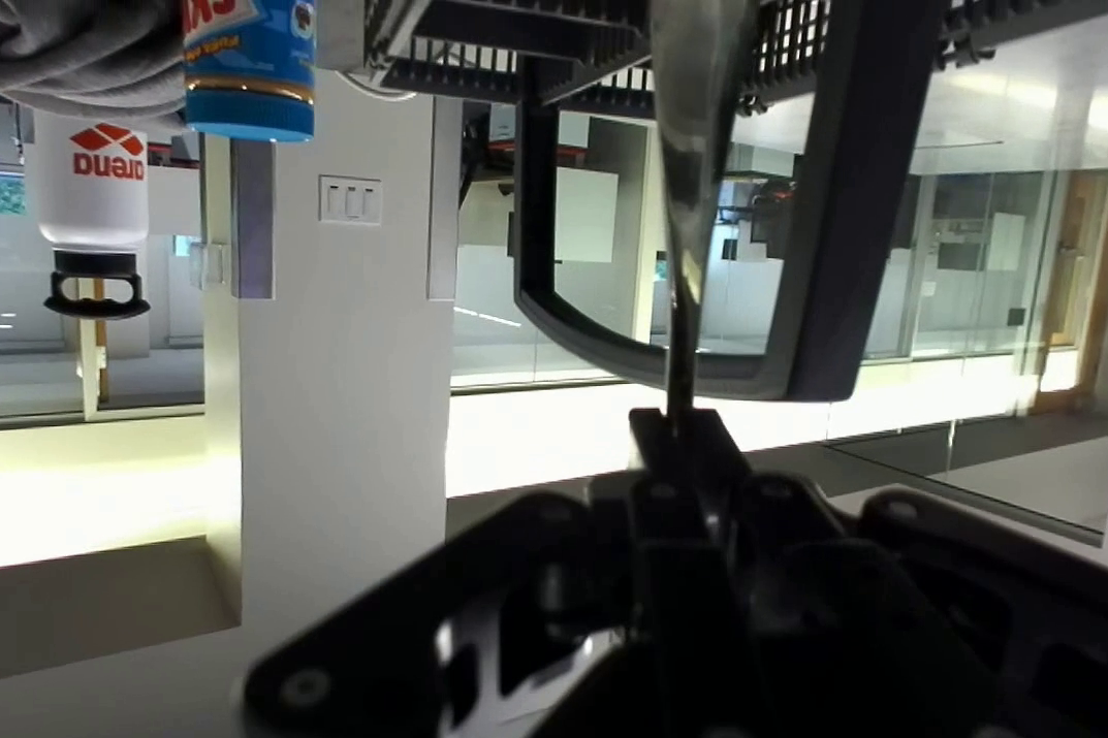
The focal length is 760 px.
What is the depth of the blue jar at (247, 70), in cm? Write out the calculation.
Physical size ≈ 6.7 cm
Opposite edges: (186, 70), (313, 70)
Size in pixels = 313 - 186 = 127 px
Distance = focal length × physical size / size in pixels = 760 × 6.7 / 127 = 40.1 cm
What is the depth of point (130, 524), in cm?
224.2
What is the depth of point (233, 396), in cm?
177.0
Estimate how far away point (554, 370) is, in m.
4.42
